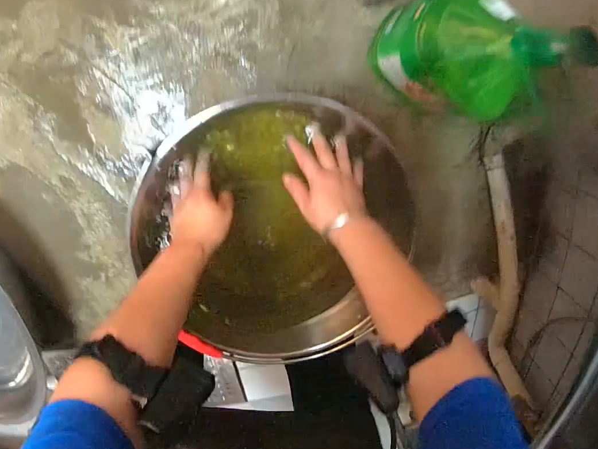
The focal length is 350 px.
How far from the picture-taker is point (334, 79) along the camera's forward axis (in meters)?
0.66

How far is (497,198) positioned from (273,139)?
0.57 metres

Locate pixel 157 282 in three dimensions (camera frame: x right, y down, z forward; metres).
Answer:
(-0.129, 0.053, 0.301)

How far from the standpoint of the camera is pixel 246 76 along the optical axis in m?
0.63

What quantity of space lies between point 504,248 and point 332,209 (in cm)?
61.2

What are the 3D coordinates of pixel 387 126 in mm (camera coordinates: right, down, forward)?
(200, -215, 746)

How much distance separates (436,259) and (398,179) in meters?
0.61

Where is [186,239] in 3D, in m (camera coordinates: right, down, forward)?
(-0.116, 0.015, 0.350)

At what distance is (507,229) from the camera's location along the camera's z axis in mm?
754

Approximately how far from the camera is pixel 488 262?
880 millimetres

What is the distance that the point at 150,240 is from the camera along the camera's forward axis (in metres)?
0.43

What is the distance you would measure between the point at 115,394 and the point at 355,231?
11.21 inches

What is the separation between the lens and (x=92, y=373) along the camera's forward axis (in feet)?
0.67

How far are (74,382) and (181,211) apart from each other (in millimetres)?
234

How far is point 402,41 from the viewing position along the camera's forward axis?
494mm

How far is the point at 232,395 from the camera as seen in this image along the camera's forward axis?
925mm

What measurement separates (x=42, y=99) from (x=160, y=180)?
429 mm

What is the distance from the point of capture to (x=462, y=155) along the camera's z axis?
0.77 metres
